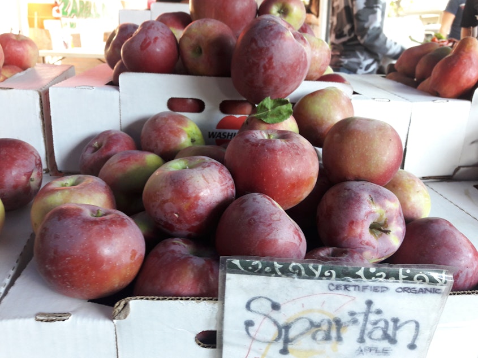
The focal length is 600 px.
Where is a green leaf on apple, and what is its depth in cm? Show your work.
Position in the image: (274, 110)
Edge pixels: (251, 114), (291, 108)
Apparent size = sqrt((291 - 251)^2 + (114 - 108)^2) = 40 px
True size: about 3.8 cm
Distance = focal length * true size / apparent size = 600 * 3.8 / 40 = 57.0 cm
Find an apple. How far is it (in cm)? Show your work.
Position in the image: (87, 250)
Edge pixels: (33, 246), (143, 254)
Apparent size = sqrt((143 - 33)^2 + (254 - 246)^2) = 110 px
True size: about 8.0 cm
Distance = focal length * true size / apparent size = 600 * 8.0 / 110 = 43.6 cm
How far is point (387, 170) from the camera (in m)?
0.524
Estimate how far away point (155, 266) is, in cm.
45.3
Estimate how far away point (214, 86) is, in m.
0.648
